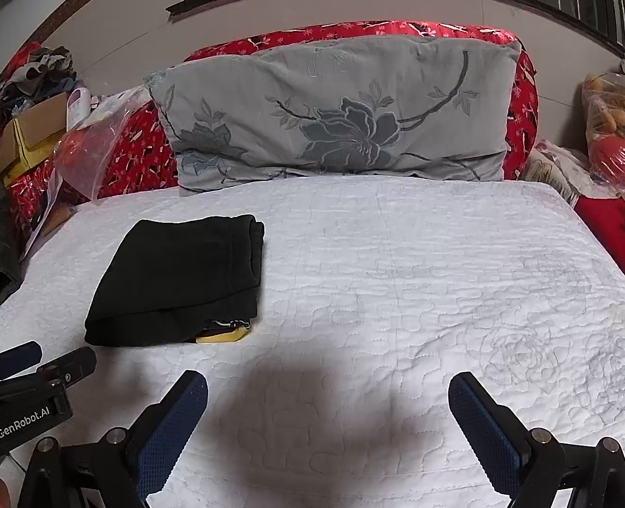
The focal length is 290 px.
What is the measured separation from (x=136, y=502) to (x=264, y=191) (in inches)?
18.32

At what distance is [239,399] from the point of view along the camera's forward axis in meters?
0.202

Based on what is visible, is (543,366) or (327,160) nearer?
(543,366)

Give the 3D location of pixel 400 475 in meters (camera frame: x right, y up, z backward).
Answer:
(0.057, -0.144, -0.145)

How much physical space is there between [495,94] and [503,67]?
54 mm

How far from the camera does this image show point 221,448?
17.2cm

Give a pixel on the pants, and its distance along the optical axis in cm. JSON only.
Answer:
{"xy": [181, 280], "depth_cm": 24.7}

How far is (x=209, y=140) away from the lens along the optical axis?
1.582ft

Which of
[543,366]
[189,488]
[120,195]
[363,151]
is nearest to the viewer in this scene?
[189,488]

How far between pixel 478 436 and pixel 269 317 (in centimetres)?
21.4

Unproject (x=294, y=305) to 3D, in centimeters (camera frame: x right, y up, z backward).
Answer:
(-1.7, -4.8, -26.9)

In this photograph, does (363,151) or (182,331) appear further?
(363,151)

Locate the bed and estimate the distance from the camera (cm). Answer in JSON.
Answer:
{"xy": [414, 295], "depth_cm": 26.3}

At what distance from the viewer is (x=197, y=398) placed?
0.093m

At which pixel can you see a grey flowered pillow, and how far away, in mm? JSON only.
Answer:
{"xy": [343, 118], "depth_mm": 426}

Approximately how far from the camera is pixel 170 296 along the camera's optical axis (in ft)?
0.774

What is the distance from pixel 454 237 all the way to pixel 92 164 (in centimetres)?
83.7

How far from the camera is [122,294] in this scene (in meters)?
0.243

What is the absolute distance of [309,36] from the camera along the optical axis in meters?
0.440

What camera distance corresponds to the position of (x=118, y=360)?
23.3cm
